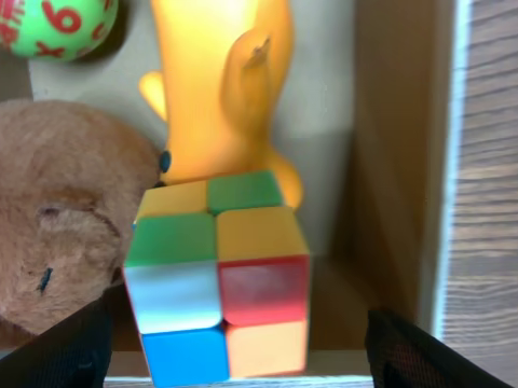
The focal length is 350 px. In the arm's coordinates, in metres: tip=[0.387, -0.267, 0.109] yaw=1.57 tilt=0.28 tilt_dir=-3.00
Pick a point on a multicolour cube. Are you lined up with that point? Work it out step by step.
Multicolour cube: at (220, 281)
Spot straight below the gripper: (238, 317)
Gap right in the picture ≈ -0.005 m
Gap up in the picture ≈ 0.012 m
Picture right, in the arm's axes = (cos(yaw), sin(yaw)) = (cos(1.57), sin(1.57)) = (0.001, 1.000)
Picture up, in the arm's axes = (-sin(yaw), cos(yaw)) = (-1.000, 0.001)
Move = gap right · picture right + gap up · picture up = -0.005 · (0.001, 1.000) + 0.012 · (-1.000, 0.001) = (-0.012, -0.005) m
New position = tip + move = (0.387, -0.267) + (-0.012, -0.005) = (0.375, -0.272) m
Length of the move = √((-0.012)² + (-0.005)²) = 0.013 m
Lined up (within 0.02 m)? 0.013 < 0.02, so yes
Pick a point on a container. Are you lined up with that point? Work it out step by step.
Container: at (447, 162)
Spot straight below the gripper: (238, 317)
Gap right in the picture ≈ 0.058 m
Gap up in the picture ≈ 0.042 m
Picture right, in the arm's axes = (cos(yaw), sin(yaw)) = (cos(1.57), sin(1.57)) = (0.001, 1.000)
Picture up, in the arm's axes = (-sin(yaw), cos(yaw)) = (-1.000, 0.001)
Move = gap right · picture right + gap up · picture up = 0.058 · (0.001, 1.000) + 0.042 · (-1.000, 0.001) = (-0.042, 0.058) m
New position = tip + move = (0.387, -0.267) + (-0.042, 0.058) = (0.345, -0.209) m
Length of the move = √((-0.042)² + 0.058²) = 0.072 m
Lined up (within 0.02 m)? 0.072 ≥ 0.02, so no
